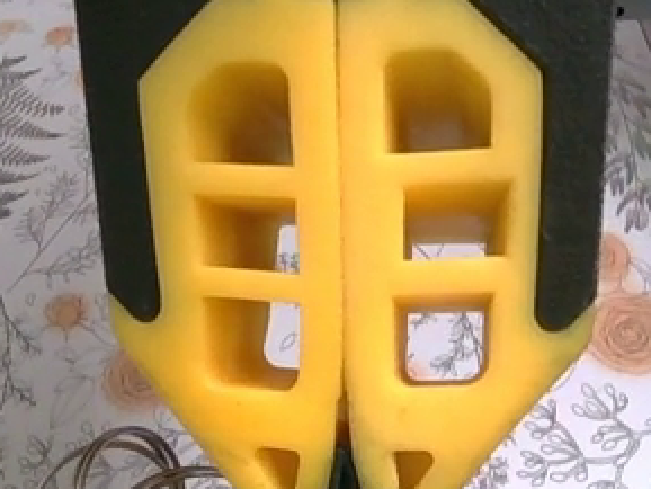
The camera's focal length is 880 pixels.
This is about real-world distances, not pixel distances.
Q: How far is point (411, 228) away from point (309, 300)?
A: Approximately 15 millimeters.
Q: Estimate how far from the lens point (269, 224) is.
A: I'd say 103 millimeters.
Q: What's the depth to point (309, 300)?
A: Estimated at 92 millimeters.
